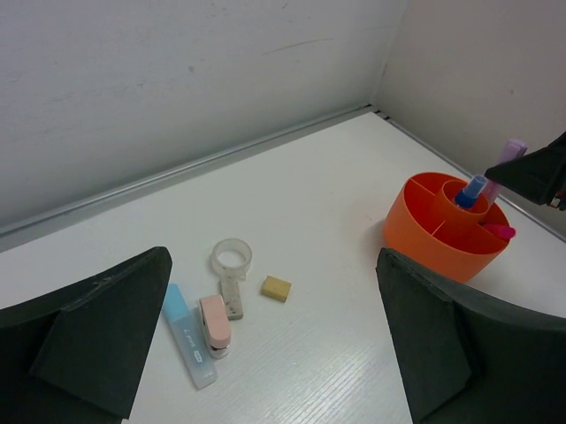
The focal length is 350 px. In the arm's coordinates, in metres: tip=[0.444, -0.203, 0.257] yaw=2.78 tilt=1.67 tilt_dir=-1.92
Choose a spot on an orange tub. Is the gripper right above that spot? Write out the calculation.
Orange tub: at (439, 234)
Spot straight below the gripper: (236, 419)
Gap right in the image ~ 0.237 m
Gap up in the image ~ 0.203 m
Image right, in the arm's axes = (cos(yaw), sin(yaw)) = (cos(2.78), sin(2.78)) = (-0.935, 0.354)
Image up, in the arm's axes = (-sin(yaw), cos(yaw)) = (-0.354, -0.935)
Move = gap right * image right + gap up * image up = 0.237 * (-0.935, 0.354) + 0.203 * (-0.354, -0.935) = (-0.293, -0.106) m
Target = tip + move = (0.444, -0.203) + (-0.293, -0.106) = (0.151, -0.309) m
Length of the move = sqrt((-0.293)**2 + (-0.106)**2) = 0.312 m
Lined up (within 0.02 m)? 0.312 >= 0.02, so no
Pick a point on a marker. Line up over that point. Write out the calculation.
Marker: at (469, 194)
Spot straight below the gripper: (236, 419)
Gap right in the image ~ 0.247 m
Gap up in the image ~ 0.212 m
Image right, in the arm's axes = (cos(yaw), sin(yaw)) = (cos(2.78), sin(2.78)) = (-0.935, 0.354)
Image up, in the arm's axes = (-sin(yaw), cos(yaw)) = (-0.354, -0.935)
Move = gap right * image right + gap up * image up = 0.247 * (-0.935, 0.354) + 0.212 * (-0.354, -0.935) = (-0.306, -0.111) m
Target = tip + move = (0.444, -0.203) + (-0.306, -0.111) = (0.138, -0.314) m
Length of the move = sqrt((-0.306)**2 + (-0.111)**2) = 0.326 m
Lined up before the move (within 0.02 m)? 0.326 >= 0.02, so no
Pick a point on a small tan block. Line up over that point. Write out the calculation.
Small tan block: at (276, 289)
Spot straight below the gripper: (236, 419)
Gap right in the image ~ 0.035 m
Gap up in the image ~ 0.139 m
Image right, in the arm's axes = (cos(yaw), sin(yaw)) = (cos(2.78), sin(2.78)) = (-0.935, 0.354)
Image up, in the arm's axes = (-sin(yaw), cos(yaw)) = (-0.354, -0.935)
Move = gap right * image right + gap up * image up = 0.035 * (-0.935, 0.354) + 0.139 * (-0.354, -0.935) = (-0.082, -0.118) m
Target = tip + move = (0.444, -0.203) + (-0.082, -0.118) = (0.362, -0.321) m
Length of the move = sqrt((-0.082)**2 + (-0.118)**2) = 0.144 m
Lined up before the move (within 0.02 m)? 0.144 >= 0.02, so no
